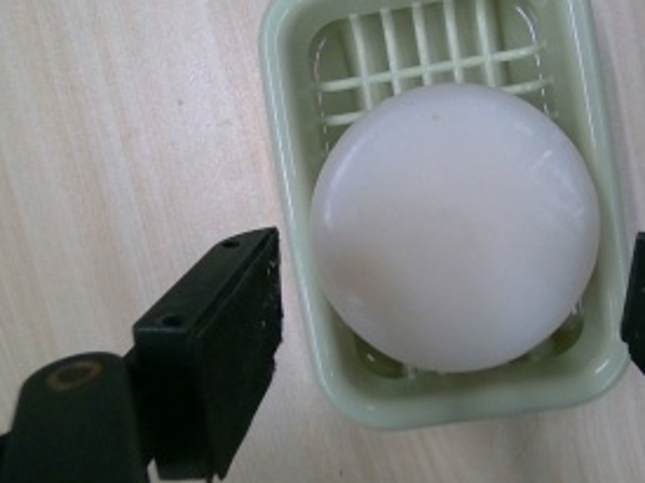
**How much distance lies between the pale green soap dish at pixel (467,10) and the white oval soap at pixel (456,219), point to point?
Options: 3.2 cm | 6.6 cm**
6.6 cm

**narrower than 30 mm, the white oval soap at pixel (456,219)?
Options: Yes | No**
No

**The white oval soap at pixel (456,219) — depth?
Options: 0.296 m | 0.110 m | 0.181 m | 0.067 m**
0.110 m

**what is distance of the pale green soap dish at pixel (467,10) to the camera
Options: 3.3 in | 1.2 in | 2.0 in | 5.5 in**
5.5 in

